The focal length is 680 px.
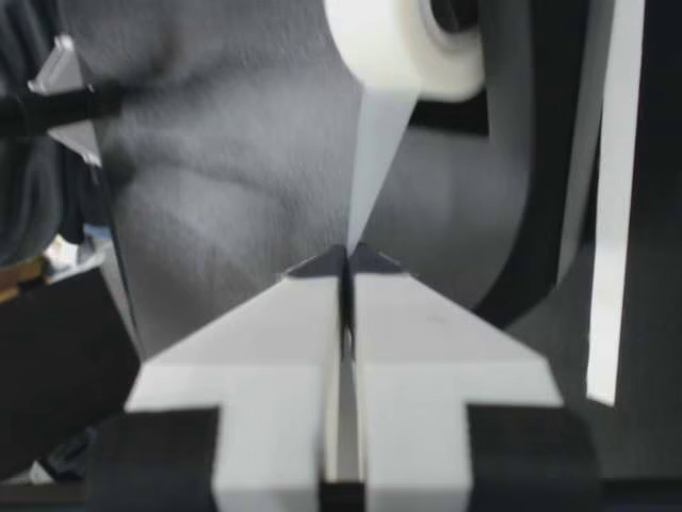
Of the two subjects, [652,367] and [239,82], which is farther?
[239,82]

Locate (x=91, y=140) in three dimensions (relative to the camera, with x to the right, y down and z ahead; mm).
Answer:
(-145, -74, 398)

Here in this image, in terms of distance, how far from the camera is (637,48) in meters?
0.174

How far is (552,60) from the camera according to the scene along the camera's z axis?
0.155 meters

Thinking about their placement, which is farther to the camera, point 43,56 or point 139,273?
point 43,56

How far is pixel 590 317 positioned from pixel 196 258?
8.59 inches

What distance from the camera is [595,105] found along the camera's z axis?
17.7 cm

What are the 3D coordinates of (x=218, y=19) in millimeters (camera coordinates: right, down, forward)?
(-50, -104, 287)

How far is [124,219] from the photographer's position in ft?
1.333

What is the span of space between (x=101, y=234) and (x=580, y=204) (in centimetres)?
73.0

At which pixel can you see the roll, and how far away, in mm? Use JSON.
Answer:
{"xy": [404, 43], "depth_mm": 145}

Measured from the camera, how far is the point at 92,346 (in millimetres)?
1882

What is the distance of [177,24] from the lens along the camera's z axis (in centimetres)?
30.8

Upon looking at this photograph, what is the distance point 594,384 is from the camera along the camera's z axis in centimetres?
21.6

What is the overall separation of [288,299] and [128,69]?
297mm

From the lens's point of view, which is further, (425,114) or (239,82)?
(239,82)

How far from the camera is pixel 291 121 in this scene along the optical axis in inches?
10.85

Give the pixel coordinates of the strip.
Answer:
(373, 160)

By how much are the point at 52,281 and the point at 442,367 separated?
78.46 inches
